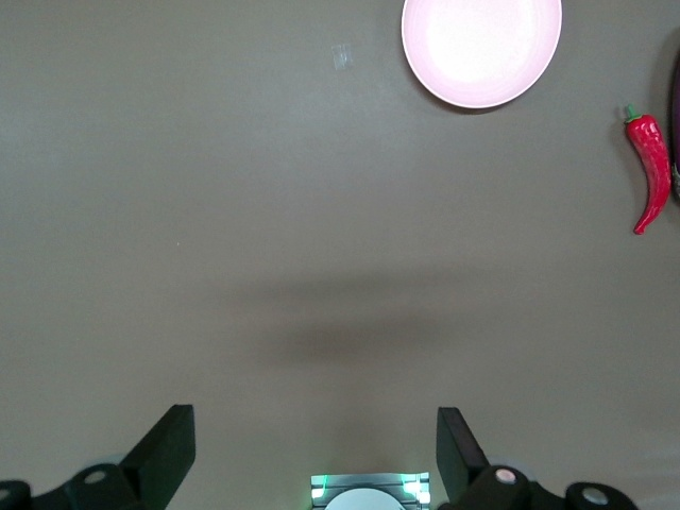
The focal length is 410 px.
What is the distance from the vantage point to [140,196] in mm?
588

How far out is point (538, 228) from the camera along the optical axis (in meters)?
0.582

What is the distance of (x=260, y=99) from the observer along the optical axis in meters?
0.556

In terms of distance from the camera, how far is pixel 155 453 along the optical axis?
0.388 ft

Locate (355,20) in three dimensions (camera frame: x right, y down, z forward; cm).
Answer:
(1.6, -31.1, 53.3)

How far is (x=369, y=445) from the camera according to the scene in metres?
0.660

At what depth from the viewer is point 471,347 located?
62.0 cm

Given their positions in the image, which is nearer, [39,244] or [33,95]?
[33,95]

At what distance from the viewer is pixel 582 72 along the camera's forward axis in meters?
0.539

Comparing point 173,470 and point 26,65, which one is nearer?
point 173,470

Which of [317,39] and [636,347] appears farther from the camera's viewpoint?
[636,347]

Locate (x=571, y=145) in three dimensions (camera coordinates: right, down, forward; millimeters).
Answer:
(311, -157, 558)

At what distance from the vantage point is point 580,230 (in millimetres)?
580

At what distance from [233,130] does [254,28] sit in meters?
0.134

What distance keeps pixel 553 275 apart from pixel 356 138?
0.344m

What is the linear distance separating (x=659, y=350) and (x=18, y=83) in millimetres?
995

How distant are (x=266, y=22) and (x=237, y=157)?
0.587 ft

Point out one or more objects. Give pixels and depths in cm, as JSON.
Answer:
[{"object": "pink plate", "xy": [481, 48], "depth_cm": 52.8}, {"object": "chili", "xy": [649, 171], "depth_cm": 55.3}]
